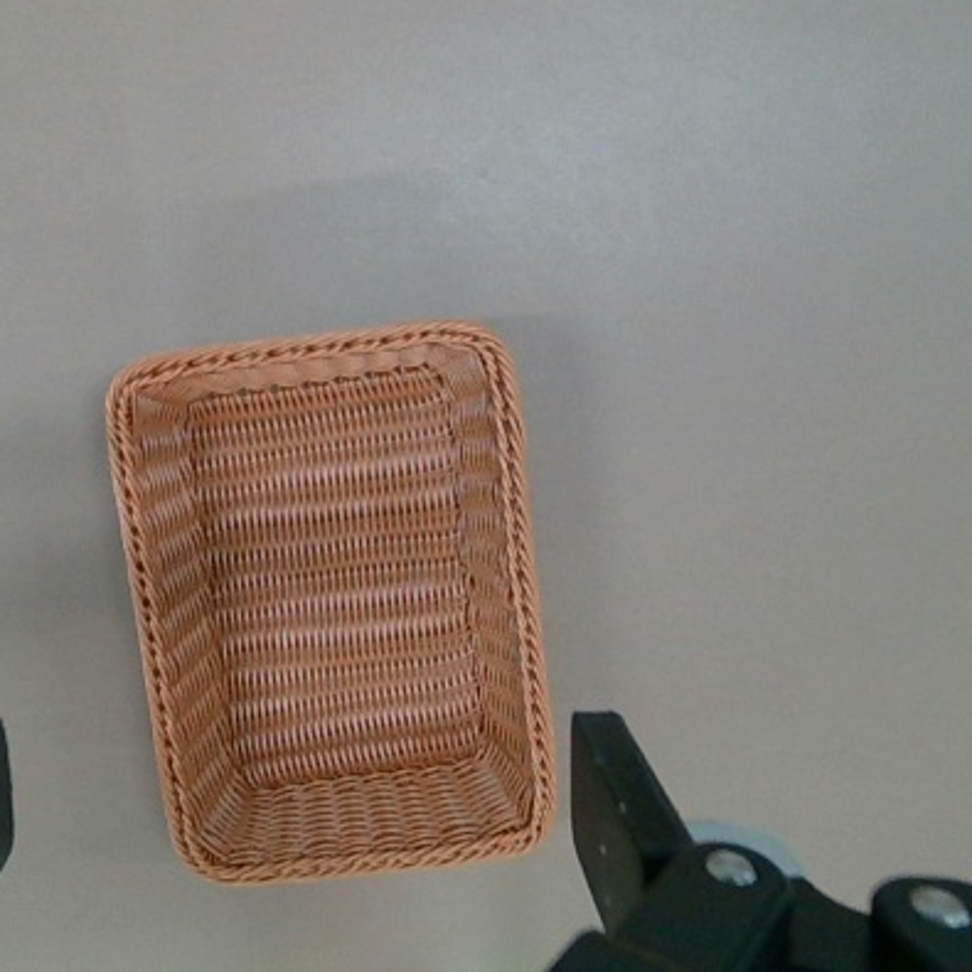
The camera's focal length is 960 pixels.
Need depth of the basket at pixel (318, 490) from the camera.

It's about 0.624 metres away.

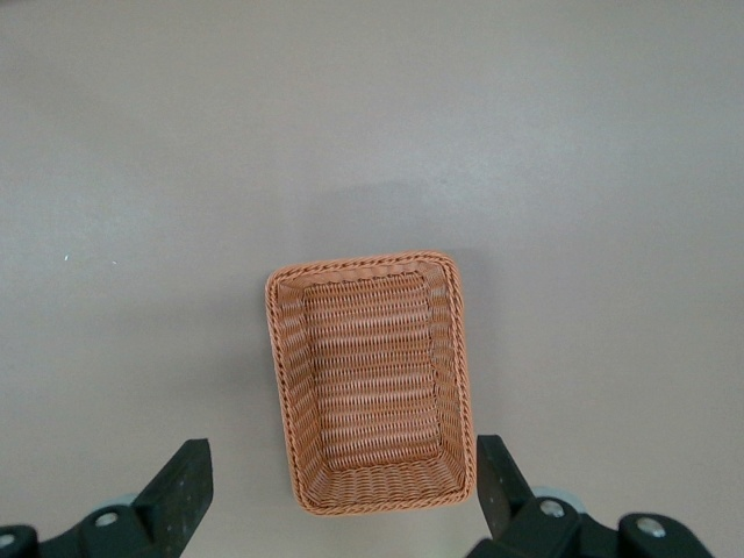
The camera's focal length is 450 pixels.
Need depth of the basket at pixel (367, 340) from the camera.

It's about 0.625 metres away.

